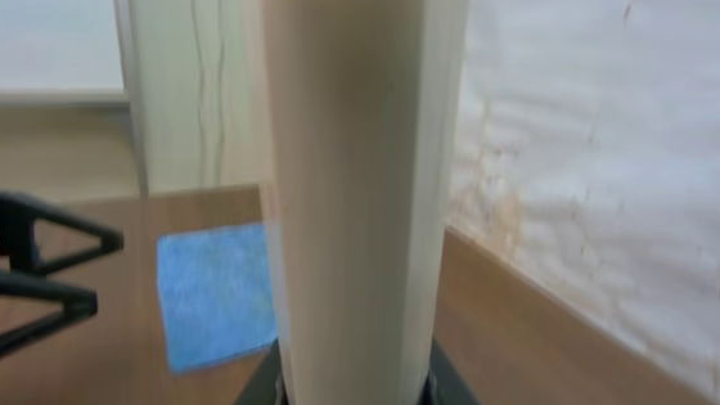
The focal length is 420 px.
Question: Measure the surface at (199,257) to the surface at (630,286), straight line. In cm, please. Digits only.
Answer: 56

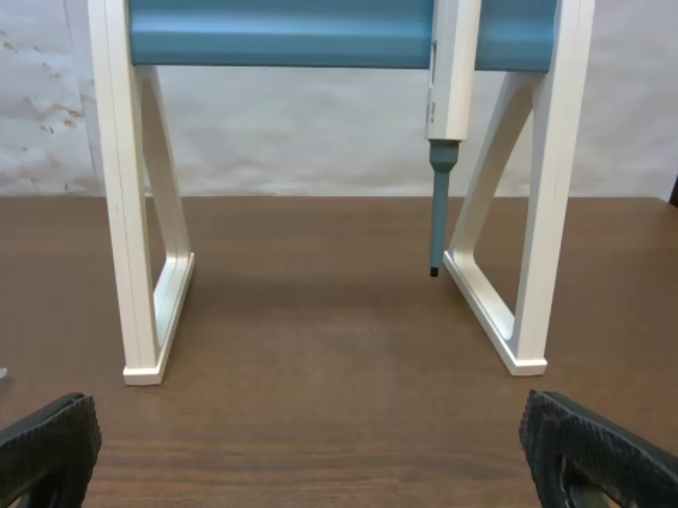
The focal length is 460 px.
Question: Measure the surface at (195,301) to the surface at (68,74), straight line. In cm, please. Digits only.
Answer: 34

